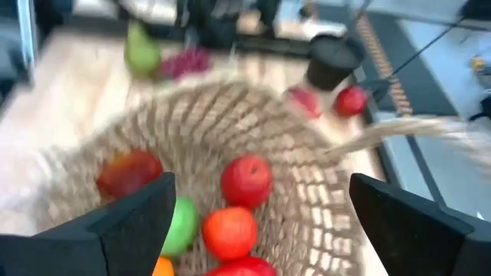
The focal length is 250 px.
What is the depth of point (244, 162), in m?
0.36
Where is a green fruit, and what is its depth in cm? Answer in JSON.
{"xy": [182, 231], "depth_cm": 29.9}
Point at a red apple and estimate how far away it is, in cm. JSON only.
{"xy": [350, 103], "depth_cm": 53.3}
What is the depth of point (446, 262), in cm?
6.4
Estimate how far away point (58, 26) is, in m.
0.57
